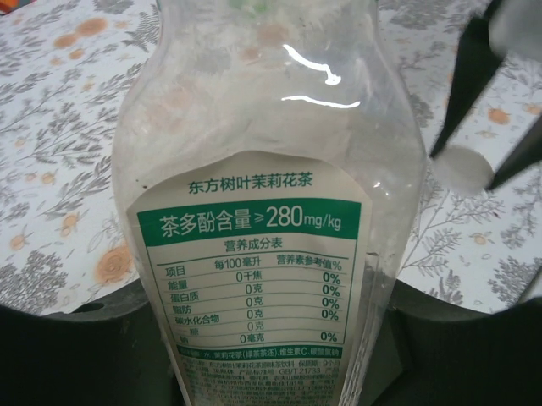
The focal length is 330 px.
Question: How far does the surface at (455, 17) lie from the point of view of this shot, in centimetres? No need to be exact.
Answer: 42

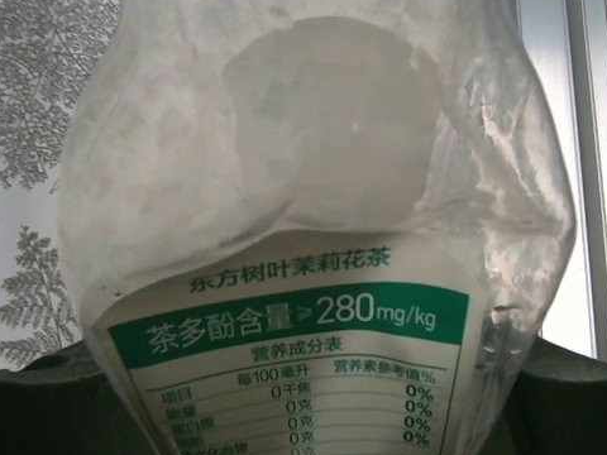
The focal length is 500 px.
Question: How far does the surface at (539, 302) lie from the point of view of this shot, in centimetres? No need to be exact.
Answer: 20

